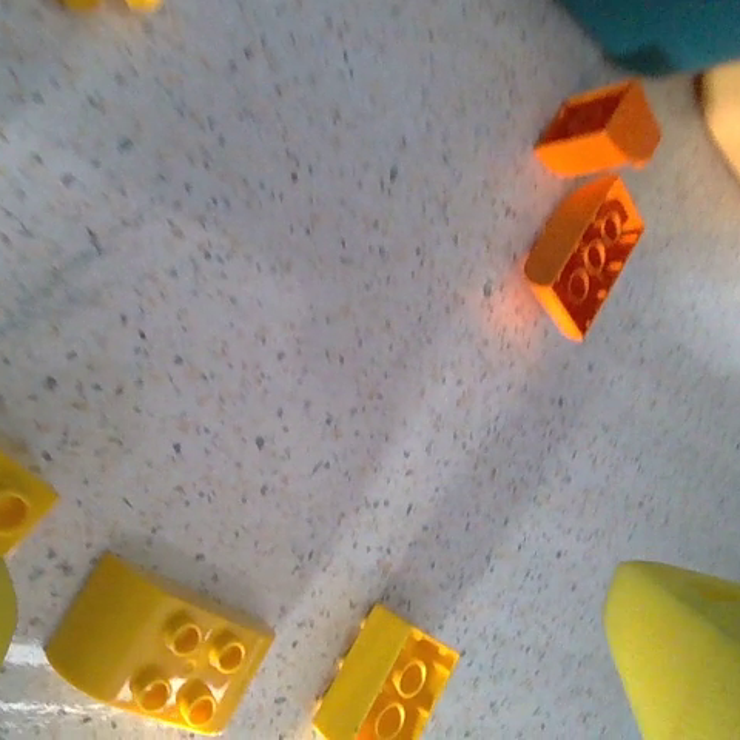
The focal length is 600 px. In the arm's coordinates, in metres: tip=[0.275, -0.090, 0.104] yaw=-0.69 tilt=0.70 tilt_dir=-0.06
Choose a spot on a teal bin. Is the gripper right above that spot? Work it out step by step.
Teal bin: pixel (654, 37)
Spot straight below the gripper: (125, 465)
Error right in the picture ≈ 0.205 m
Error up in the picture ≈ 0.154 m
Picture right, in the arm's axes = (cos(yaw), sin(yaw)) = (cos(-0.69), sin(-0.69)) = (0.771, -0.637)
Picture up, in the arm's axes = (-sin(yaw), cos(yaw)) = (0.637, 0.771)
Move = error right * picture right + error up * picture up = 0.205 * (0.771, -0.637) + 0.154 * (0.637, 0.771) = (0.256, -0.012) m
Target = tip + move = (0.275, -0.090) + (0.256, -0.012) = (0.531, -0.102) m
Distance to move = sqrt(0.256^2 + (-0.012)^2) = 0.256 m
Lined up (within 0.02 m)? 0.256 >= 0.02, so no
